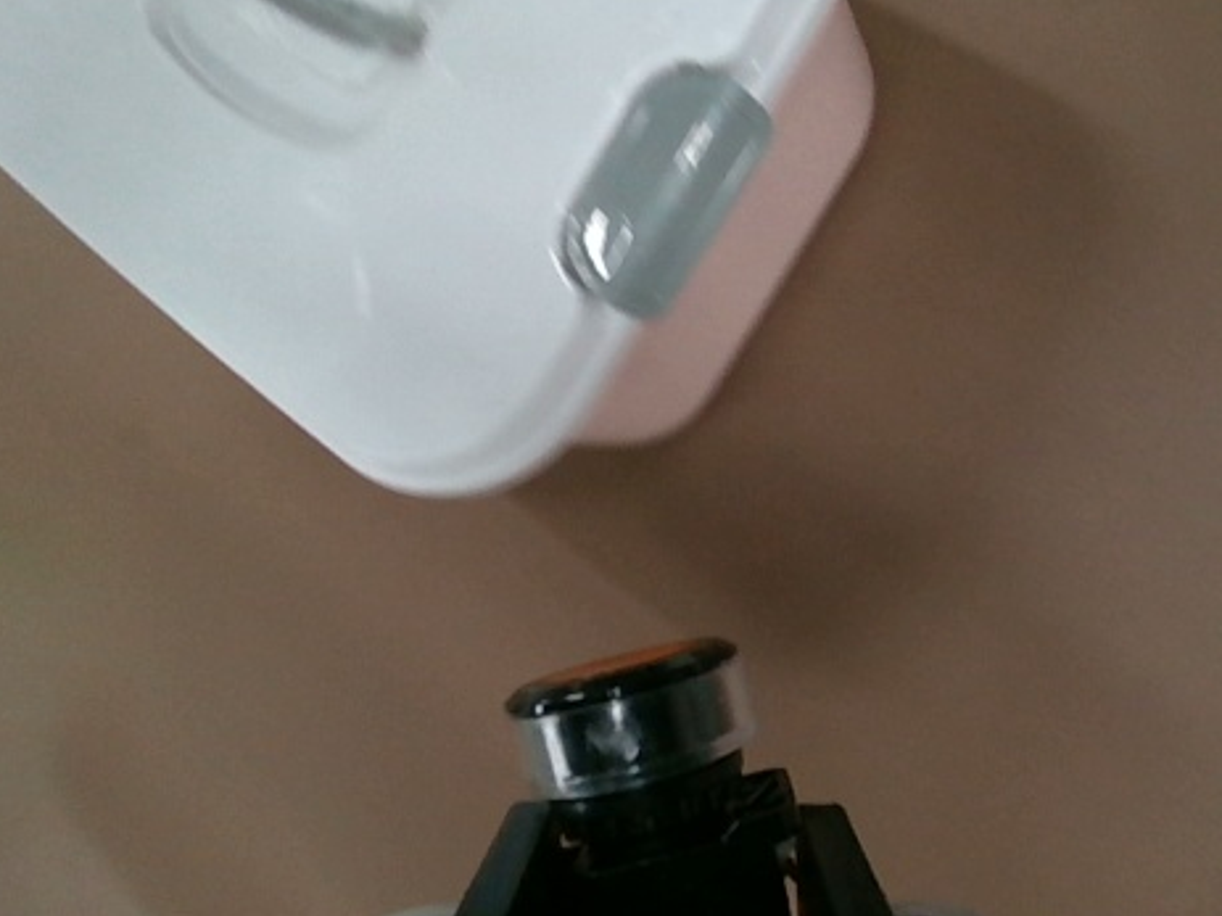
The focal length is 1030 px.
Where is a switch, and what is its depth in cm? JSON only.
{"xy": [637, 732], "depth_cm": 13.6}
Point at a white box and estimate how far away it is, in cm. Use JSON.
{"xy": [397, 162], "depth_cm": 30.2}
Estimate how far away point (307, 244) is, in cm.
31.4
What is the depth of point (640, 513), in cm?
44.1
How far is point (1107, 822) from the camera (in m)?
0.367
